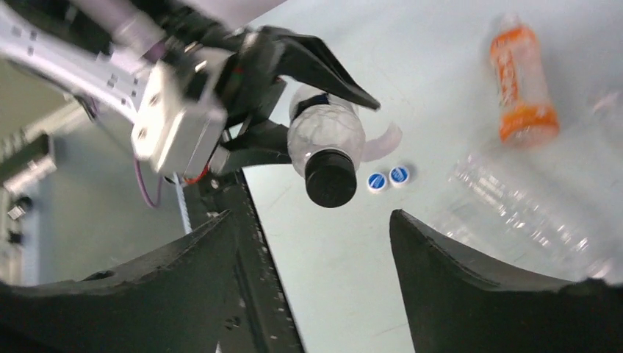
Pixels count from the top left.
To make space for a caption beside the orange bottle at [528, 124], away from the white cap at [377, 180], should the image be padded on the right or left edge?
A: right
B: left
A: right
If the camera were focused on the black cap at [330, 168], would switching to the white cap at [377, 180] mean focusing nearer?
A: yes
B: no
B: no
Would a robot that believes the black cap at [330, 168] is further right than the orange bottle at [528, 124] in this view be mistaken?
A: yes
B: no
A: yes
